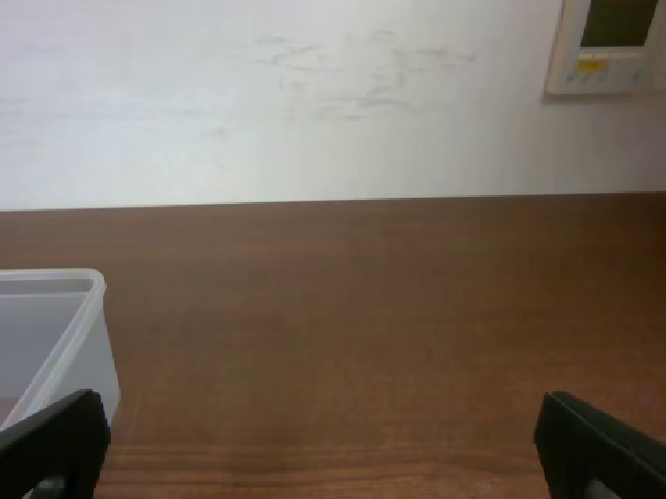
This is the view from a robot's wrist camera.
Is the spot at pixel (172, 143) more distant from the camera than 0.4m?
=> yes
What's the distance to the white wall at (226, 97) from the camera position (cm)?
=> 55.7
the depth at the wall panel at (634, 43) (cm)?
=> 56.2
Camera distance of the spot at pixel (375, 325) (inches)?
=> 15.5
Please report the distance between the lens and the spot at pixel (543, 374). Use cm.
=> 34.5
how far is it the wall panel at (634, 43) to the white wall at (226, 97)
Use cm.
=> 50.9
